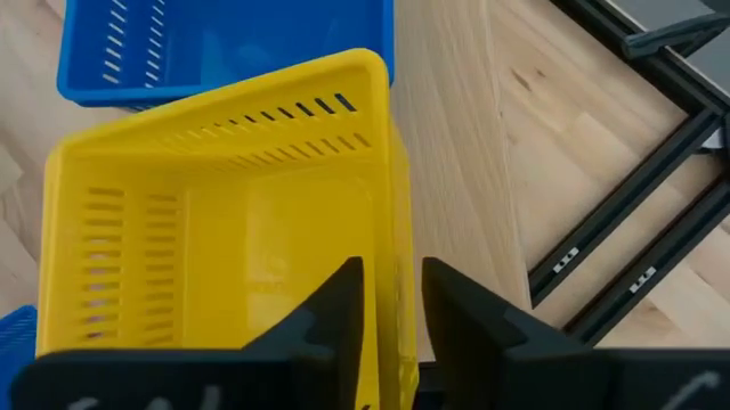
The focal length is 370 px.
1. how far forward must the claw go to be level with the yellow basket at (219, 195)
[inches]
approximately 4 inches
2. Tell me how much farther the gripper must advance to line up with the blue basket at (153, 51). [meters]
approximately 0.13 meters
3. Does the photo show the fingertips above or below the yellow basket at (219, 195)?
below
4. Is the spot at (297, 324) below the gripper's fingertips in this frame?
yes
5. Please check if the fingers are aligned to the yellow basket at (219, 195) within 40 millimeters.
no
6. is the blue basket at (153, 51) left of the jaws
yes
